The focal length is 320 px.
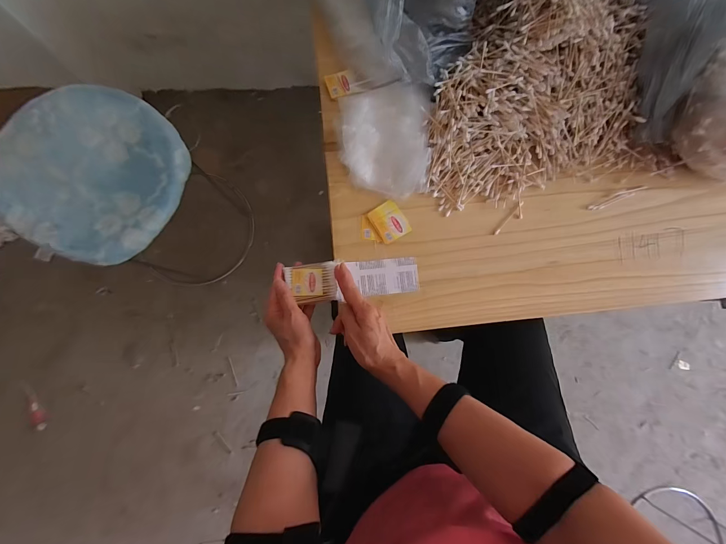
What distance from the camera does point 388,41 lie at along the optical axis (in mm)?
408

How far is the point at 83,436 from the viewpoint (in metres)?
0.844

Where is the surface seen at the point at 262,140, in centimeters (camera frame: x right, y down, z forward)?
(-29.9, -39.4, 94.6)

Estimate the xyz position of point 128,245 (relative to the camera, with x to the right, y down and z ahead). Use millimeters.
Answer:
(-391, -44, 527)

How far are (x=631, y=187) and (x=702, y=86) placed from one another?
153mm

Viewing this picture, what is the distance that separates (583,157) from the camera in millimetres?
511

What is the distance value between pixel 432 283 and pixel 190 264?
0.726 meters

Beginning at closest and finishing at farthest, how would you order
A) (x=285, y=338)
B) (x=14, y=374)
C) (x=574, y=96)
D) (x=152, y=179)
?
(x=285, y=338) → (x=574, y=96) → (x=152, y=179) → (x=14, y=374)

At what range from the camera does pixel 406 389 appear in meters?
0.354

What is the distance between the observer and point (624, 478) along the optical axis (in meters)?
0.889

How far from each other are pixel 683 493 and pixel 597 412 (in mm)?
326

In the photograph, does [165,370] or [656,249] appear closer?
[656,249]

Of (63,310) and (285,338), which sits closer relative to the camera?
(285,338)

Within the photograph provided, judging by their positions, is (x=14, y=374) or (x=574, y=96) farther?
(x=14, y=374)

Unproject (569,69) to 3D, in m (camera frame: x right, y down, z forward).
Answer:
(0.312, -0.306, 0.477)

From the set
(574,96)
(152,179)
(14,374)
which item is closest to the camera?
(574,96)

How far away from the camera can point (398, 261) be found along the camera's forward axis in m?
0.480

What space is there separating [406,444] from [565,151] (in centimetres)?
50.4

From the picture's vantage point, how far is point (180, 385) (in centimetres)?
88.3

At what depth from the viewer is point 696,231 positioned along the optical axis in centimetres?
50.9

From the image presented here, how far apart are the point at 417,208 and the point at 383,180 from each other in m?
0.069

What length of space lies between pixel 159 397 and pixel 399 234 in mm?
838

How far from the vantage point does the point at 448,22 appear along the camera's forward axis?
1.475ft
